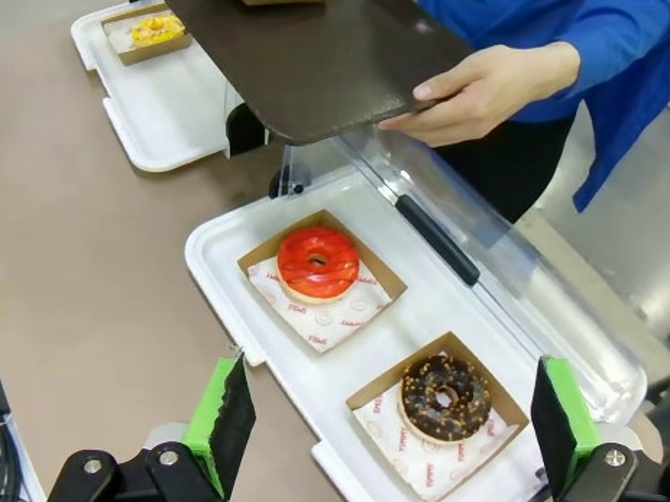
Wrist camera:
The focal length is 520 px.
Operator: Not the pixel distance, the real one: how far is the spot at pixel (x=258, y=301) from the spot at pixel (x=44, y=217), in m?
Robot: 0.308 m
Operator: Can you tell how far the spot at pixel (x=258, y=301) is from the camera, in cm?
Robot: 56.2 cm
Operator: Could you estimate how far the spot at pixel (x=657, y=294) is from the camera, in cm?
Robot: 183.4 cm
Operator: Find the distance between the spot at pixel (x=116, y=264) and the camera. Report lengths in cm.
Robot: 57.9 cm
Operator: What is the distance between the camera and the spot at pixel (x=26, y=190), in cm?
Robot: 62.4 cm
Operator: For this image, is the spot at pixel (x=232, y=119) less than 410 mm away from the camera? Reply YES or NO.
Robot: NO
